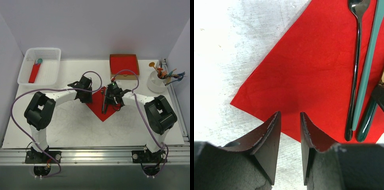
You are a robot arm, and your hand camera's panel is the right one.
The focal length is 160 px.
Input: Does the end effector need a leftward or rightward shift to align with the dark fork near (355, 71)?
Output: right
Input: Does the end effector need a leftward or rightward shift to align with the paper napkin near (317, 71)?
Output: right
Input: fingertips to the paper napkin near (317, 71), forward component along the tool axis only?
Output: approx. 39 millimeters
Input: depth from camera for the dark fork near (355, 71)
Output: approx. 168 millimeters
